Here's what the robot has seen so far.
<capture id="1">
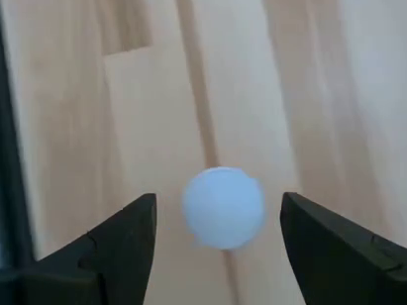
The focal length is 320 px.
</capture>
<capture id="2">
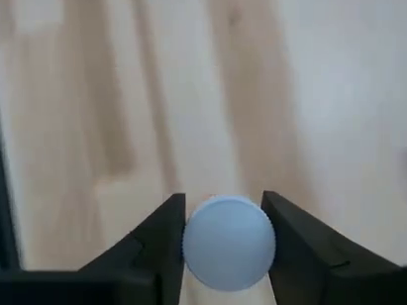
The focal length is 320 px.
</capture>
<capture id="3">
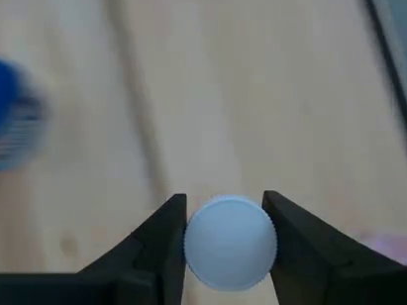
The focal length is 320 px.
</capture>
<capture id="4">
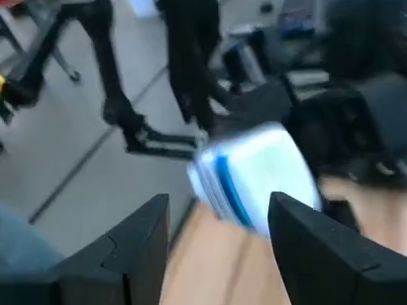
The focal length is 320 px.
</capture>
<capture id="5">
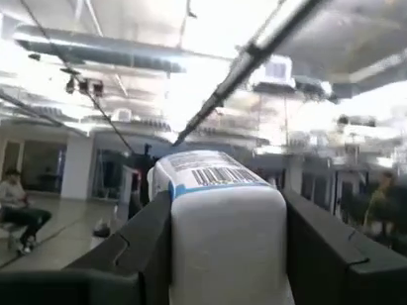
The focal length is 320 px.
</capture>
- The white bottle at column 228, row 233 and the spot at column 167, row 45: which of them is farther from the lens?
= spot at column 167, row 45
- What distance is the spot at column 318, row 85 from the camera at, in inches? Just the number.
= 159.9
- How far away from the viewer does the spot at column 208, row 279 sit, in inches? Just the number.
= 3.4
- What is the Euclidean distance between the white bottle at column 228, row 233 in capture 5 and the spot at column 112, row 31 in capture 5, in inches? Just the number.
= 150.5
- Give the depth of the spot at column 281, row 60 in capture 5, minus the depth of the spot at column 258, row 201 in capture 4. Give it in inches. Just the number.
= 140.1
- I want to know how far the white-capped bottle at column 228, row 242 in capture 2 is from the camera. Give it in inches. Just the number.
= 3.4
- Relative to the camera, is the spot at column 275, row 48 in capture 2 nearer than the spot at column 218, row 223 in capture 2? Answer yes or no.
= no
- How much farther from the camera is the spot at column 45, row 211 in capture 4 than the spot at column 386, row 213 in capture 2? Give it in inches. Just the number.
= 78.7
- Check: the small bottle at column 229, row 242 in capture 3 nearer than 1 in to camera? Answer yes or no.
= no
